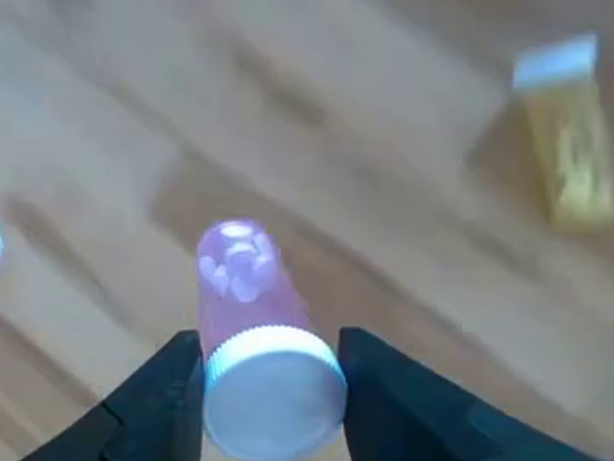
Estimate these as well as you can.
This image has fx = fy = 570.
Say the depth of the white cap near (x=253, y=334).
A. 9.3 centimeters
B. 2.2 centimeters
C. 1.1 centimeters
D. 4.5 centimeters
A. 9.3 centimeters
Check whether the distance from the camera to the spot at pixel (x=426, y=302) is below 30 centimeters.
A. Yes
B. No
A. Yes
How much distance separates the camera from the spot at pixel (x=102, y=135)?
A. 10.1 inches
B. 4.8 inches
A. 10.1 inches
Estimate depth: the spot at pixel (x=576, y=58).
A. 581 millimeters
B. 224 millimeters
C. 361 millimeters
B. 224 millimeters
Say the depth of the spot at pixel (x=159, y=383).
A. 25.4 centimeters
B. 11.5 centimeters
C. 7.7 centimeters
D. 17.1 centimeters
C. 7.7 centimeters
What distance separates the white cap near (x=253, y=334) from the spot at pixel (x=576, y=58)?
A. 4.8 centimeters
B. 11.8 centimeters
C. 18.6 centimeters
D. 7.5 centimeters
C. 18.6 centimeters
